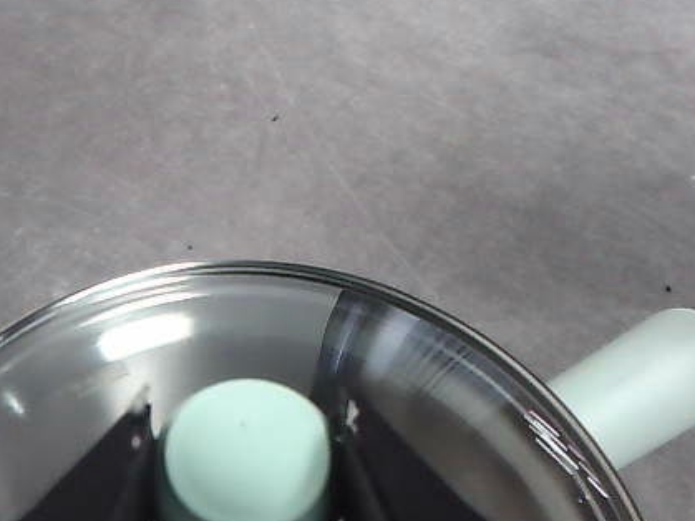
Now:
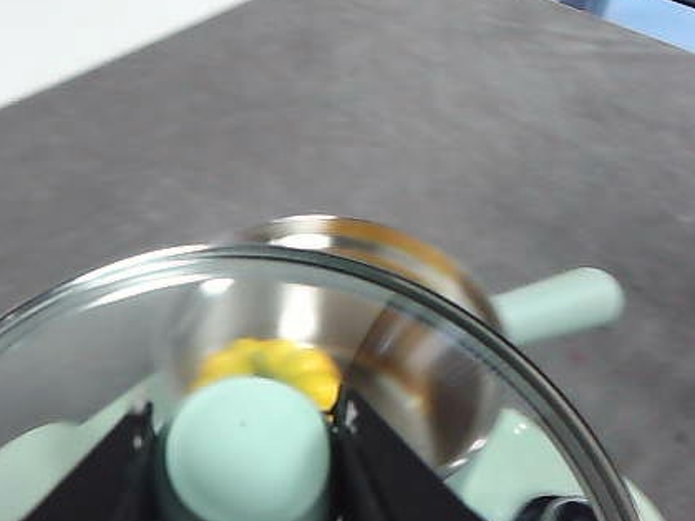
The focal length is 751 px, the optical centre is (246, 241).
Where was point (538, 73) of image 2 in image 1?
[465, 3]
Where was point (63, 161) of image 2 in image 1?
out of view
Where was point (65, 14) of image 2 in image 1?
out of view
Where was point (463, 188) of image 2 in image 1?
[401, 168]
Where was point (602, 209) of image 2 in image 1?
[590, 177]
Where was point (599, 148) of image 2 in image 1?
[564, 92]
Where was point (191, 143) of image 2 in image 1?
[6, 145]
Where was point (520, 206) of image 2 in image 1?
[481, 185]
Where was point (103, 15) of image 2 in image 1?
out of view
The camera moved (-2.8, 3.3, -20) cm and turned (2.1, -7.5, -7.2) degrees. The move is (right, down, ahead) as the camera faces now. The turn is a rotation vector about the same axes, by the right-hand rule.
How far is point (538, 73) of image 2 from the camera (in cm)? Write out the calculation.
Match in image 1: (465, 3)
Lens distortion: small
Corrected for the turn = (465, 3) rotated by (-2.1, 7.5, 7.2) degrees = (602, 58)
Shift in x = 602 - 538 = 64 px
Pixels from centre = 602 - 246 = 356 px
Depth = (focal length × move right - pixels from centre × move ahead) / shift = (751 × (-2.8) - 356 × (-20)) / 64 = (-2102.8 - (-7120)) / 64 = 5017.2 / 64 = 78.4 cm
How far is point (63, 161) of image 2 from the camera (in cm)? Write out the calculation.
Match in image 1: out of view, so can't triangulate
Depth ≈ 65.4 cm
